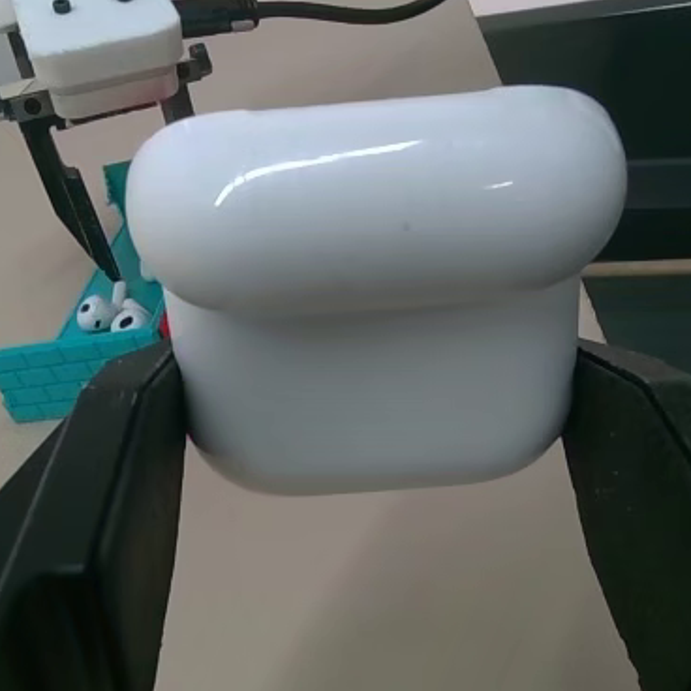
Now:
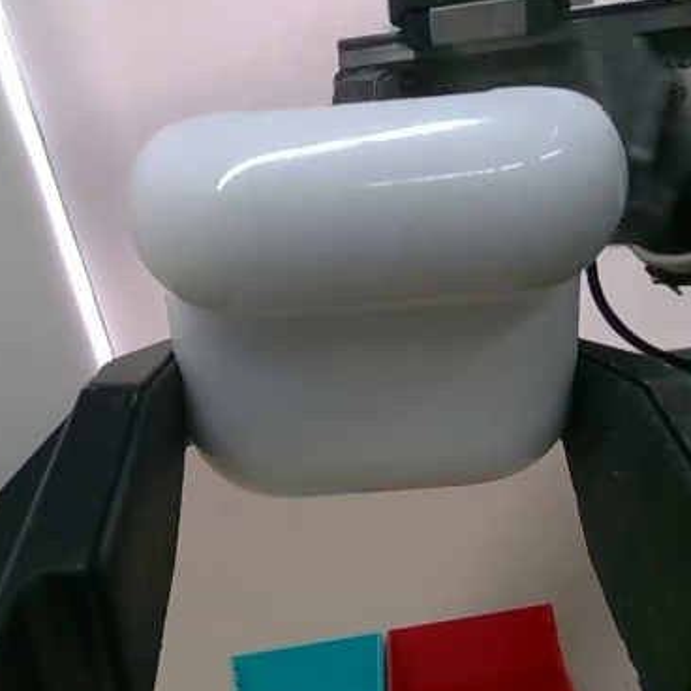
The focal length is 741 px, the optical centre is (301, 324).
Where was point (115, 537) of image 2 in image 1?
on the gripper
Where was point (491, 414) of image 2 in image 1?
moved
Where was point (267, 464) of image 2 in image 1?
moved
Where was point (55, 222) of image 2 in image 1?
out of view
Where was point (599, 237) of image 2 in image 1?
on the gripper
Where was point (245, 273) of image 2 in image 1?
moved
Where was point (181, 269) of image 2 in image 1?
moved
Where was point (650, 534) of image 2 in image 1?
on the gripper
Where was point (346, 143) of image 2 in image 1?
moved
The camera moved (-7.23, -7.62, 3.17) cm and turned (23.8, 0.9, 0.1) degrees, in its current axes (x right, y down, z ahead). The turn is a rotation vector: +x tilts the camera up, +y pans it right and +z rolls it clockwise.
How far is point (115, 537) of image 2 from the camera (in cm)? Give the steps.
In image 1: it moves with the camera, so can't triangulate
Estimated depth ≈ 6.3 cm
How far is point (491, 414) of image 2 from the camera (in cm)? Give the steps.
In image 1: it moved, so can't triangulate
Estimated depth ≈ 8.9 cm
